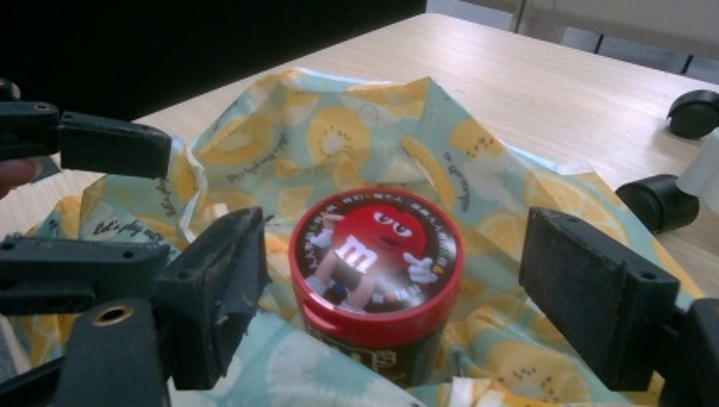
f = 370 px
Question: Next, the distance between the jar at (x=373, y=273) and the point at (x=250, y=362). Answer in a sentence.
Answer: The estimated distance from the point at (x=250, y=362) to the jar at (x=373, y=273) is 5cm.

Question: Looking at this photo, what's the depth of the jar at (x=373, y=273)? Answer in a sentence.
Answer: The jar at (x=373, y=273) is at a depth of 12cm.

Question: I'd like the distance from the camera to the point at (x=382, y=368). Answer in a sentence.
Answer: Measured from the camera, the point at (x=382, y=368) is 13cm away.

Question: What's the range from the camera to the bag at (x=356, y=138)? Answer in a sentence.
Answer: The distance from the camera to the bag at (x=356, y=138) comes out to 22cm.

Question: Is it the case that the point at (x=411, y=292) is closer to the camera than the point at (x=519, y=341)? Write 1 for yes and 0 for no.
Answer: 1

Question: Measured from the camera, is the point at (x=467, y=341) farther than the point at (x=250, y=362)? Write 1 for yes and 0 for no.
Answer: 1

